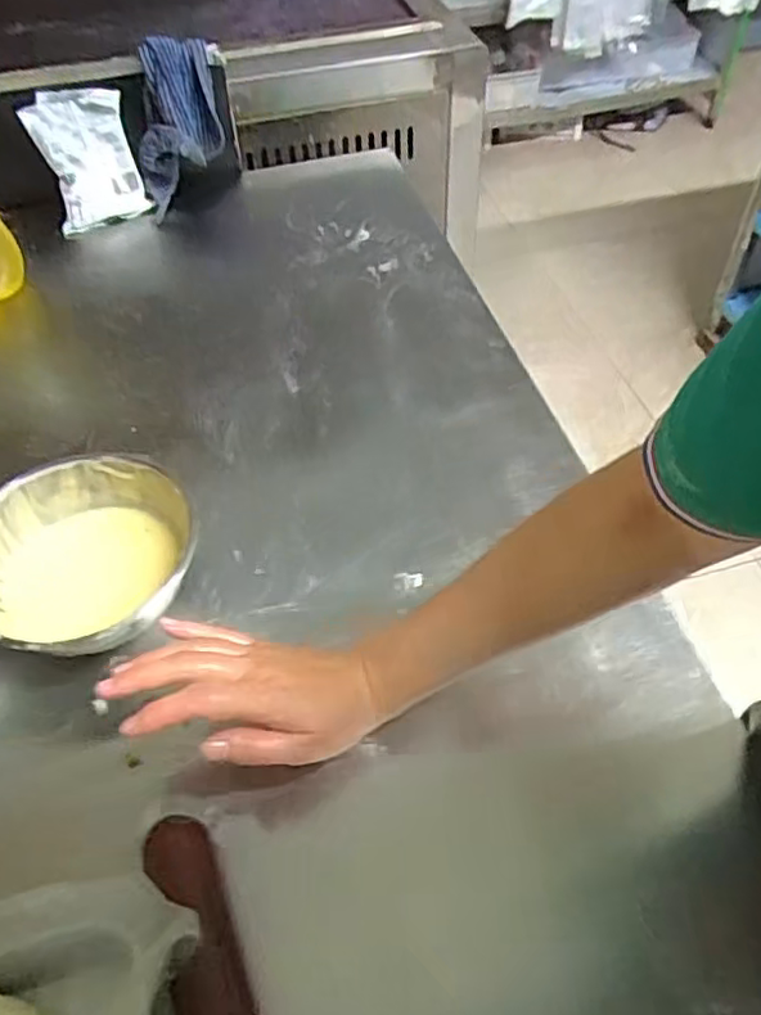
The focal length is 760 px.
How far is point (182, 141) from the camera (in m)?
0.871
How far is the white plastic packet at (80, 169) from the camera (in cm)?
89.4
